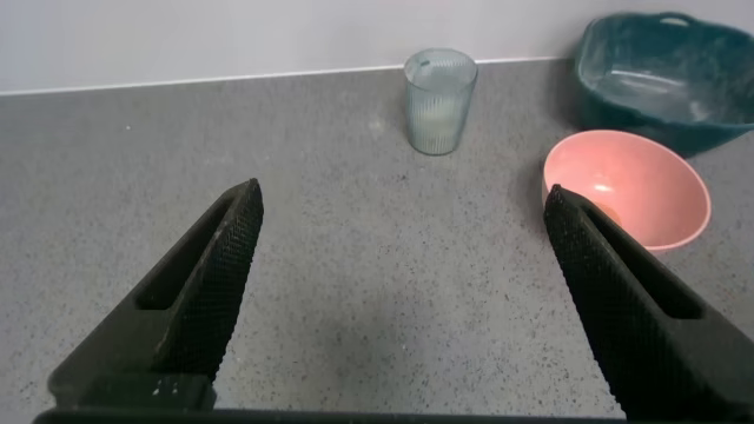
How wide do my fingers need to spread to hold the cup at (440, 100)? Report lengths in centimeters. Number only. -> 7.2
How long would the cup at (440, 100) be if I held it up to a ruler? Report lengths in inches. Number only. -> 5.1
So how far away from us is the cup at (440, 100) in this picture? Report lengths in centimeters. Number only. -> 41.8
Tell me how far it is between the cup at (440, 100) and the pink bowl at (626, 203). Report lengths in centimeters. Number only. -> 23.4
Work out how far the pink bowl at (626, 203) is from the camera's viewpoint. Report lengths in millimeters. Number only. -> 416
